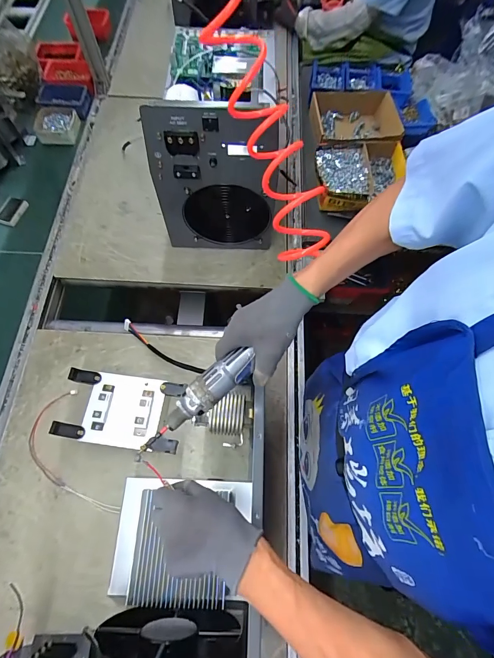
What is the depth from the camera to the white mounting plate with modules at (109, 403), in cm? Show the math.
Edge pixels: (68, 374), (183, 391)
Real size parallel to the image plane ≈ 23.7 cm
Size in pixels = sqrt((183 - 68)^2 + (391 - 374)^2) = 116 px
Focal length ≈ 340 px
Distance from the camera = focal length * real size / size in pixels = 340 * 23.7 / 116 = 69.5 cm
